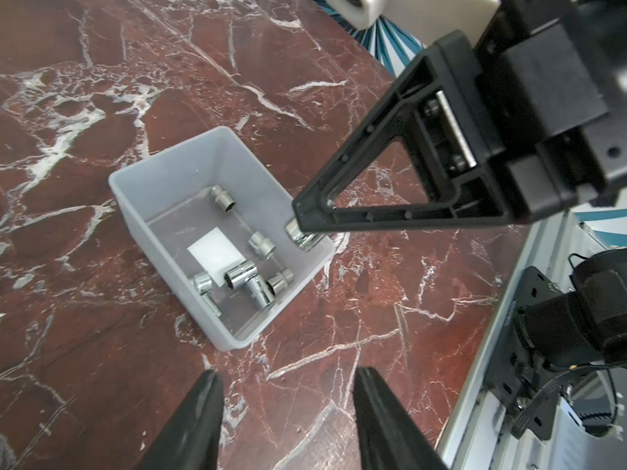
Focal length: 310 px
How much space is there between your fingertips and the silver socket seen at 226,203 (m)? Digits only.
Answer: 0.224
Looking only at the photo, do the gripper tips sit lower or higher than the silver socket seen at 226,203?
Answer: lower
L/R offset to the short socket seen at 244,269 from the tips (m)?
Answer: 0.037 to the left
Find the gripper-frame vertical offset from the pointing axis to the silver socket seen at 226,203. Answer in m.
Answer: 0.046 down
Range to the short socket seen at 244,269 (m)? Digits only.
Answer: 0.269
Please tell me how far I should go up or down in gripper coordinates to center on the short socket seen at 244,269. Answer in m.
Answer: 0.080 down
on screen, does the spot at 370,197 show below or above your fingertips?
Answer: above
